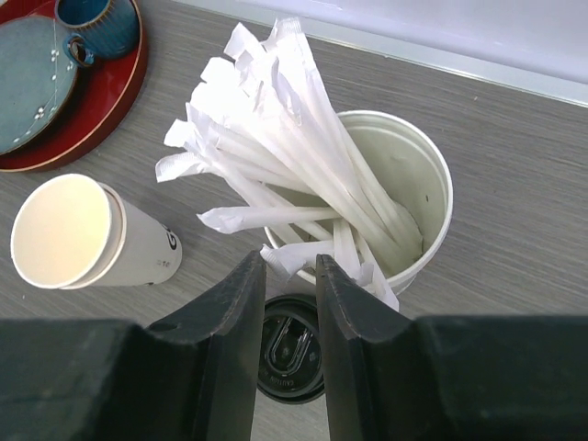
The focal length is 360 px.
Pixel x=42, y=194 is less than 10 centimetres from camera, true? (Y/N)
N
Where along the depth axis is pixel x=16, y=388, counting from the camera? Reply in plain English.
I'd estimate 3.1 centimetres.
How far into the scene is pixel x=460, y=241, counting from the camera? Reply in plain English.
The camera is 32.3 centimetres from pixel x=460, y=241.
